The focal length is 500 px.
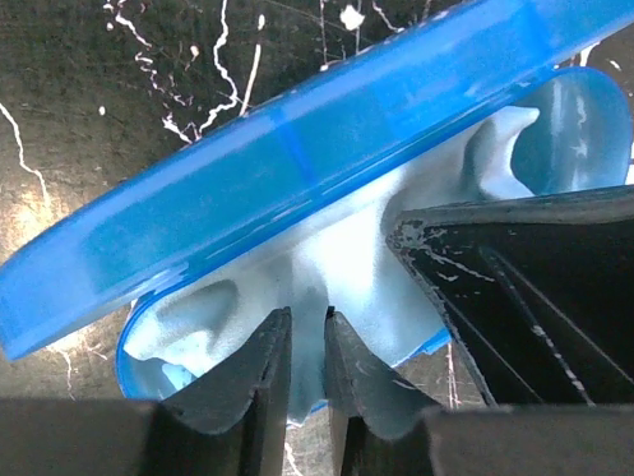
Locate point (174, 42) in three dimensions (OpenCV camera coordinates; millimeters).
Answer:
(-39, -53, 137)

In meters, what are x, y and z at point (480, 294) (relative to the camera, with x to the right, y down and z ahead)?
(0.041, 0.014, 0.124)

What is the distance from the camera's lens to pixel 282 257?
0.148m

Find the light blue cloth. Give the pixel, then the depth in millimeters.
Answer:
(350, 268), 154 millimeters

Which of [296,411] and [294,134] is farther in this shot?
[296,411]

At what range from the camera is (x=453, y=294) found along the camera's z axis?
0.436 feet

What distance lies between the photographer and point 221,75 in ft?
0.463

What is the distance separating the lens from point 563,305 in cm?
10.3

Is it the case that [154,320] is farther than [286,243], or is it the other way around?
[286,243]

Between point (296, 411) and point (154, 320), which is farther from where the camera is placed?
point (296, 411)

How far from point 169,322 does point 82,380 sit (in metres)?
0.044

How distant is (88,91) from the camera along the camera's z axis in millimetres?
134

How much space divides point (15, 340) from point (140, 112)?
7.8 centimetres

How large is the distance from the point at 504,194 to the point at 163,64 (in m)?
0.105

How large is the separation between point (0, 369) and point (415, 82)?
0.138m

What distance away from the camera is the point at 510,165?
0.165m

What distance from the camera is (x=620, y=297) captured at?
92 millimetres

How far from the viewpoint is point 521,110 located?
0.146 m
